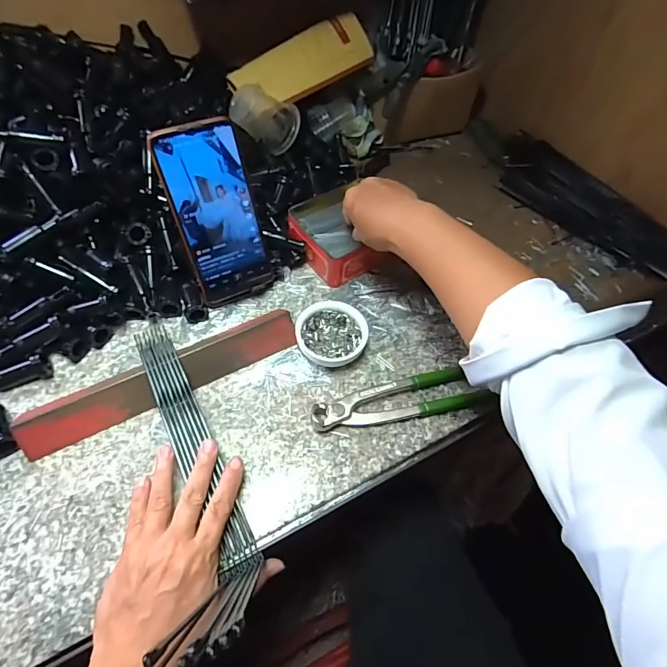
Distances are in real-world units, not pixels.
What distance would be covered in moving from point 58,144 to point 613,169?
734 mm

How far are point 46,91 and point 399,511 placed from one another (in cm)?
61.3

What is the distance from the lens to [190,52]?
0.58 metres

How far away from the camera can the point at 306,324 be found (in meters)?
0.44

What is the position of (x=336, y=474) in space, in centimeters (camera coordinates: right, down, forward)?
(0.3, 12.6, 37.0)

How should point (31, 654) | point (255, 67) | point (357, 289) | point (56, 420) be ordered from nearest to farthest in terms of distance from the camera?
1. point (31, 654)
2. point (56, 420)
3. point (357, 289)
4. point (255, 67)

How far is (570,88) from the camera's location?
630 millimetres

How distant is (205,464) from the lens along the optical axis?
1.123 ft

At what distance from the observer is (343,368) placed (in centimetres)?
42.9

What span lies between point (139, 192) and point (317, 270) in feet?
0.71

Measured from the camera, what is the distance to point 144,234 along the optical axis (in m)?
0.44

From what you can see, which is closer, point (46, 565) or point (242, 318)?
point (46, 565)

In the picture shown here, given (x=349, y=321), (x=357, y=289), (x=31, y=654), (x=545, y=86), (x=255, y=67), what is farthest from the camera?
(x=545, y=86)

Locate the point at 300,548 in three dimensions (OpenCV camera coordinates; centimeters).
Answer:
(-8.6, 55.6, 107.4)

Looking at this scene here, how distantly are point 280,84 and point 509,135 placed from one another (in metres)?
0.41

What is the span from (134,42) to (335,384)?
521mm

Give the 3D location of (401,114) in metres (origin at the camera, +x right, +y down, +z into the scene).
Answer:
(0.110, -0.355, 0.672)

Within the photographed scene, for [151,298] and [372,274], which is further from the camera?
[372,274]

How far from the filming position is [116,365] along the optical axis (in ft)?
1.37

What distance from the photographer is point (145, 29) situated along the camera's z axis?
0.54 m

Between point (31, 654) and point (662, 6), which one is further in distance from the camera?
point (662, 6)

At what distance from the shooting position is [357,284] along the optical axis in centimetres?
49.5

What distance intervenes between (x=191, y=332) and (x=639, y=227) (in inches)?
24.23
